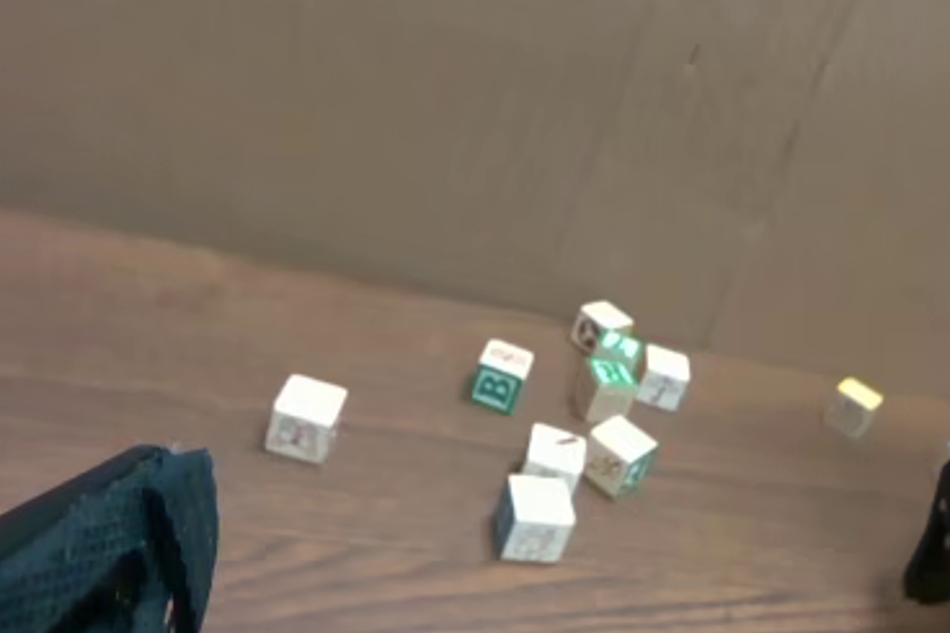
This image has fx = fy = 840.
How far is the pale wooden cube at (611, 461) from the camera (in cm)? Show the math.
Physical size ≈ 4.0 cm
Opposite edges: (594, 484), (637, 429)
Size in the image = √((637 - 594)² + (484 - 429)²) = 70 px
Depth = focal length · physical size / size in the image = 840 · 4.0 / 70 = 48.0 cm
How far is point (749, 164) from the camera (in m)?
0.641
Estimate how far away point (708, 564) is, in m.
0.462
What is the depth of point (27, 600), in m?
0.068
